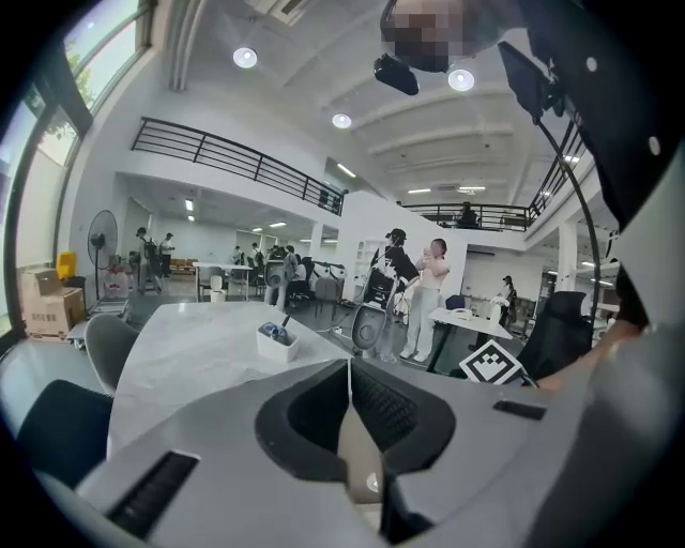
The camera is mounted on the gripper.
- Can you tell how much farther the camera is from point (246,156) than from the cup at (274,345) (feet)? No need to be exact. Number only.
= 8
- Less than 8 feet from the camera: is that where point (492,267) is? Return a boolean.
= false
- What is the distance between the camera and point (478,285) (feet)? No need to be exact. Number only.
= 14
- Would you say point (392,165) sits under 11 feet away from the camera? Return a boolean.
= false
